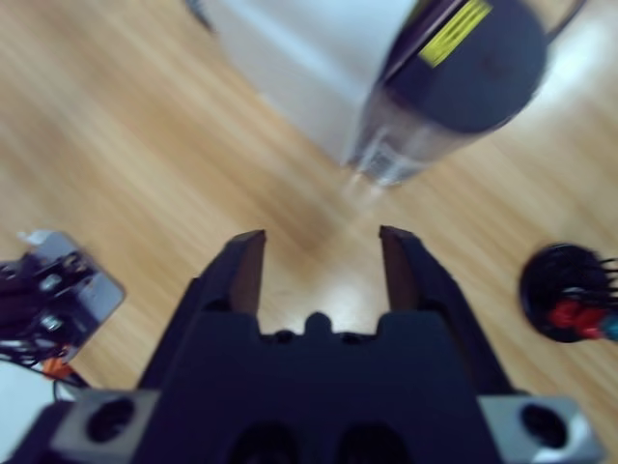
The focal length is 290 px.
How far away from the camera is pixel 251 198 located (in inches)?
12.71

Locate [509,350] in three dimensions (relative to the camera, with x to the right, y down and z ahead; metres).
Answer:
(0.217, 0.118, 0.322)

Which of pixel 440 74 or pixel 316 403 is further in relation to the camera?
pixel 440 74

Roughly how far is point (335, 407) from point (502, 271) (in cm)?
34.8

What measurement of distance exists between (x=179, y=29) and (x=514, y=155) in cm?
40.9

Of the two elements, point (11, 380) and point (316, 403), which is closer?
point (316, 403)

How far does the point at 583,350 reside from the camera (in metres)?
0.322

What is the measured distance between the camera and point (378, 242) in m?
0.323

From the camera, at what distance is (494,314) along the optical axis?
1.058ft

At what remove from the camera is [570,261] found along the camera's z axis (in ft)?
1.018

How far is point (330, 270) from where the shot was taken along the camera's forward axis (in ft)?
1.058

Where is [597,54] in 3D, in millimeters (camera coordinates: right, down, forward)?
(338, -231, 327)

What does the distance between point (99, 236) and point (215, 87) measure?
8.37 inches

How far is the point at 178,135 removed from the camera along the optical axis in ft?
1.059

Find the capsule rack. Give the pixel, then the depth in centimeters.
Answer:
(570,304), 28.1 centimeters

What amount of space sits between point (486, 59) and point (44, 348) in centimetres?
44.8

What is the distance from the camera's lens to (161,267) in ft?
1.053

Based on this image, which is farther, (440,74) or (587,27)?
(587,27)
